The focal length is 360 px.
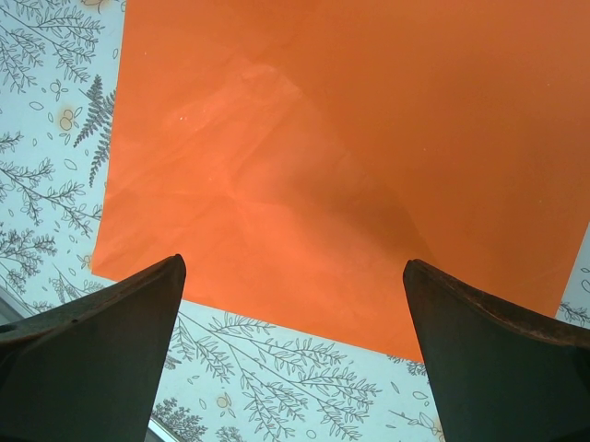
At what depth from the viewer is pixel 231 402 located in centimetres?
24.2

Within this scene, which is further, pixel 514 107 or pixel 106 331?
pixel 514 107

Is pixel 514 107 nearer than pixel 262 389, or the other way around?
pixel 514 107

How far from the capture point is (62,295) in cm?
25.5

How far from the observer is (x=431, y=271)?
12.5 cm

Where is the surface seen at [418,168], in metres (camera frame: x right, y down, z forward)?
(0.068, -0.028, 0.203)

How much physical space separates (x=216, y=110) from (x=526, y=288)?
0.677 feet

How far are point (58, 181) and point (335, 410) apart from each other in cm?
23.8

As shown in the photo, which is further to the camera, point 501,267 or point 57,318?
point 501,267

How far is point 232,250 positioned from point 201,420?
12.4cm

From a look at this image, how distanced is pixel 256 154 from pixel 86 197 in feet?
0.403

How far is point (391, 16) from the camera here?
19.5 cm

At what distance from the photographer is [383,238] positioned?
211mm

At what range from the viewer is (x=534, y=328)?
0.255ft

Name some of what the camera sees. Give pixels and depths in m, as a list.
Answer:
- paper (350, 138): 0.206 m

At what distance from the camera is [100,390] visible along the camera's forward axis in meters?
0.088

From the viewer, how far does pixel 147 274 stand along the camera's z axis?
0.120m

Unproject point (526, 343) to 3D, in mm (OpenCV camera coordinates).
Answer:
(45, 24, 70)
